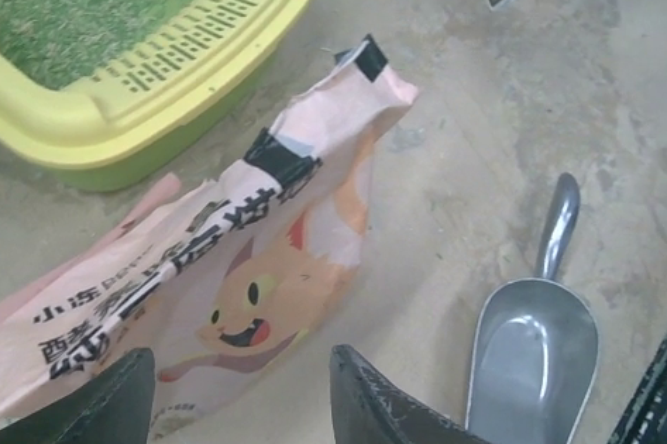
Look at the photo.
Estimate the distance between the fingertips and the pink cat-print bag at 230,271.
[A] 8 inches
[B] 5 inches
[B] 5 inches

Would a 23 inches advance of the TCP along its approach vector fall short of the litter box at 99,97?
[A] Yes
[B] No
[B] No

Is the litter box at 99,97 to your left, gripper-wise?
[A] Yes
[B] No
[A] Yes

